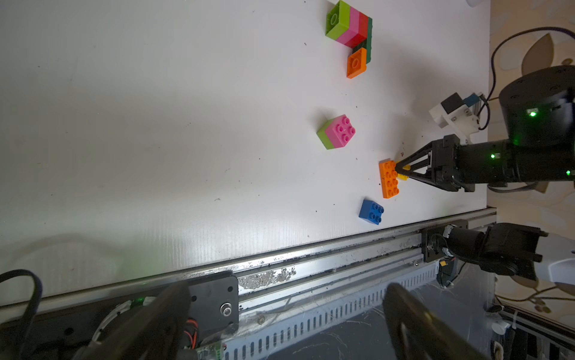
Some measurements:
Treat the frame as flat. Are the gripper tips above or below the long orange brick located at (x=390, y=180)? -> below
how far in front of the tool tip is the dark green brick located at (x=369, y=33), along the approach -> 0.311 m
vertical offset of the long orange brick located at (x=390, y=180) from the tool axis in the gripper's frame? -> 0.085 m down
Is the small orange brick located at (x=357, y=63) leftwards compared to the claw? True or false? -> false
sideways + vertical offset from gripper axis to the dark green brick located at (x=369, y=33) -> 0.130 m to the right / 0.137 m up
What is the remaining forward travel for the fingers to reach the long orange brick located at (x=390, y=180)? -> 0.274 m
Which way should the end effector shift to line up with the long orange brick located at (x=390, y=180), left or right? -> right
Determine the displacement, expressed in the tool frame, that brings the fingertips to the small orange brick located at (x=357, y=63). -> 0.114 m to the right / 0.098 m up / 0.300 m forward
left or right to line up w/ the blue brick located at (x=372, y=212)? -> right
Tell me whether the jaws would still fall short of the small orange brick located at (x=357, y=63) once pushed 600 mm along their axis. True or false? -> false
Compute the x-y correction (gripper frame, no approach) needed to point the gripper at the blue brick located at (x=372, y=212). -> 0.147 m to the right / 0.112 m down
